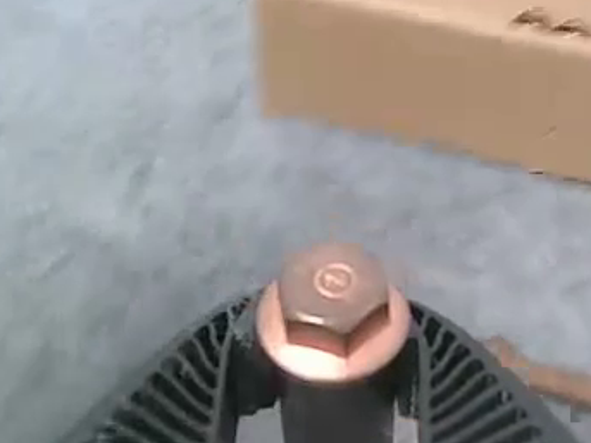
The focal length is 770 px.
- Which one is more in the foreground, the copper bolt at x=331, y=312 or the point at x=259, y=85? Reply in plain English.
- In this photo, of the copper bolt at x=331, y=312 and the point at x=259, y=85, the one closer to the camera is the copper bolt at x=331, y=312.
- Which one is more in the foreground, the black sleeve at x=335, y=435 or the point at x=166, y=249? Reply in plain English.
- In this photo, of the black sleeve at x=335, y=435 and the point at x=166, y=249, the one closer to the camera is the black sleeve at x=335, y=435.
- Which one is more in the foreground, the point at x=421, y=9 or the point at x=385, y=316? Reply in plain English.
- In this photo, of the point at x=421, y=9 and the point at x=385, y=316, the one closer to the camera is the point at x=385, y=316.
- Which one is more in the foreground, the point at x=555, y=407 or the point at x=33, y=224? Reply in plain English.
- In this photo, of the point at x=555, y=407 and the point at x=33, y=224, the one closer to the camera is the point at x=555, y=407.
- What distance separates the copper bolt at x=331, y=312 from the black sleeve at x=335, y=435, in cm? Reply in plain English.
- The direct distance between the copper bolt at x=331, y=312 and the black sleeve at x=335, y=435 works out to 2.4 cm.
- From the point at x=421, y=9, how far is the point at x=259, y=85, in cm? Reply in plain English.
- Taking depth into account, the point at x=421, y=9 and the point at x=259, y=85 are 9.4 cm apart.
